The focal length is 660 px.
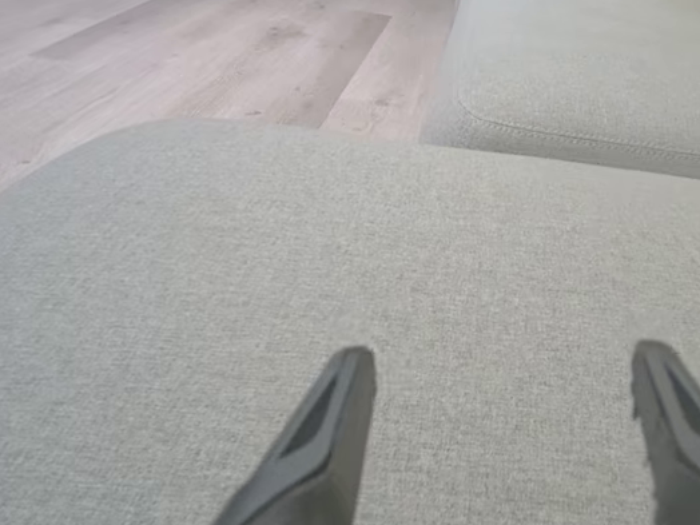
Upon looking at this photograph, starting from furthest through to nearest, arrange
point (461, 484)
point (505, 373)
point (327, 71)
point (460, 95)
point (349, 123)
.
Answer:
1. point (327, 71)
2. point (349, 123)
3. point (460, 95)
4. point (505, 373)
5. point (461, 484)

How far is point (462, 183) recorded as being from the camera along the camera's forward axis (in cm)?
41.3

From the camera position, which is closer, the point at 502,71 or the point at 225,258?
the point at 225,258

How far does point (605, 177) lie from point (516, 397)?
25.8cm

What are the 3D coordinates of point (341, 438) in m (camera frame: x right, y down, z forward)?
(-0.001, 0.023, 0.088)

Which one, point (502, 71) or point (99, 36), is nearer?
point (502, 71)

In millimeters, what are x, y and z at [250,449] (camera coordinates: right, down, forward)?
(-33, 64, 232)

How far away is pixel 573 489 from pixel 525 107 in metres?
0.506

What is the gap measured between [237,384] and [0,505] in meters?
0.080

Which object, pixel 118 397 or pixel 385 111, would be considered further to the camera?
pixel 385 111

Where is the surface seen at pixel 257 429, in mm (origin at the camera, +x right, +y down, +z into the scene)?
(-32, 59, 240)

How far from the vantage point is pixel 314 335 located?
10.98 inches

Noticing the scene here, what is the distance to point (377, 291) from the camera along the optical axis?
304mm

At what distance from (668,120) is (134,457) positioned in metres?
0.593

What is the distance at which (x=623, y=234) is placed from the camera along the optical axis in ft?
1.153

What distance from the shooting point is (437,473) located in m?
0.220

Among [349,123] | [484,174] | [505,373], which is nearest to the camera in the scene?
[505,373]

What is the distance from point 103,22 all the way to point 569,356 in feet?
6.815

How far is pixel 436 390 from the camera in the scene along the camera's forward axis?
0.251 meters

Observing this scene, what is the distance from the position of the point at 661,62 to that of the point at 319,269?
0.611m

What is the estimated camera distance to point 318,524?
0.080 m

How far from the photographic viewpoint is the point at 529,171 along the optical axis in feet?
1.466

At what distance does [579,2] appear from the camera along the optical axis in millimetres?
996
